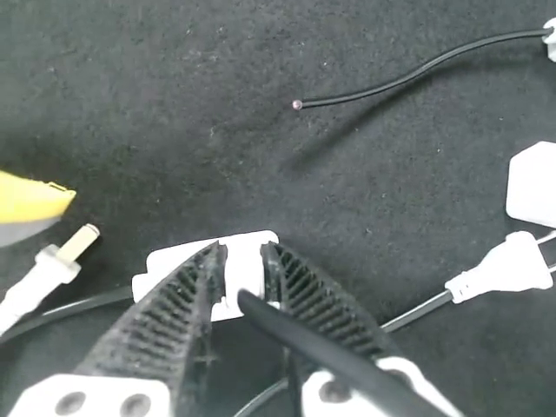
- the white socket block at 245,255 observed depth: 12.7 cm
- the spot at pixel 546,337 distance from the white socket block at 245,255: 13.7 cm
- camera-to-spot at pixel 391,387 distance: 7.3 cm
